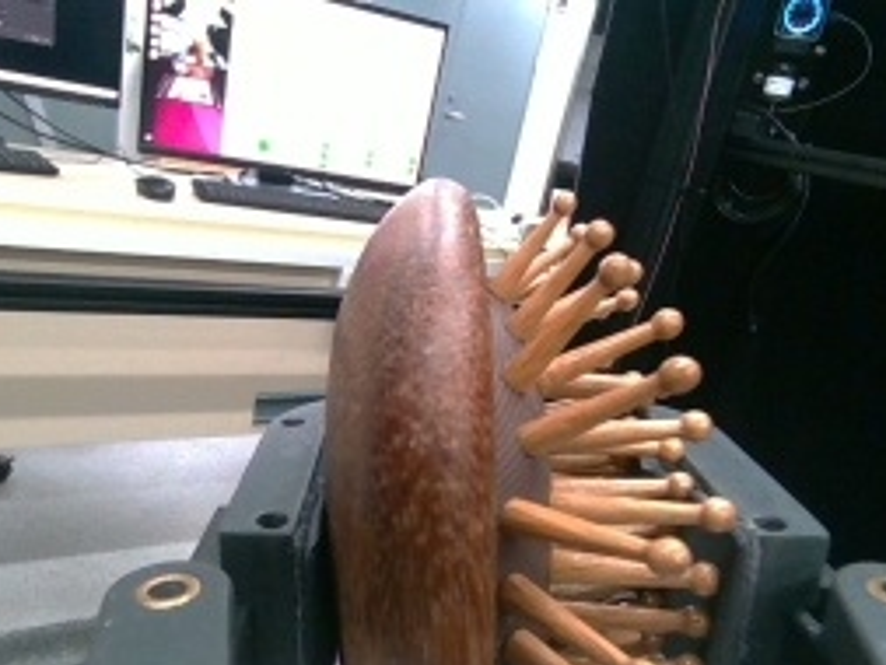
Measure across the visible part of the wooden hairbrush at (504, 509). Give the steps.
Real size ~ 4.4 cm
Opposite edges: (330, 509), (733, 509)
Apparent size = 733 - 330 = 403 px
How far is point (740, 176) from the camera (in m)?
1.291
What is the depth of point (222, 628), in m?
0.067
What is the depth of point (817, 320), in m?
1.261
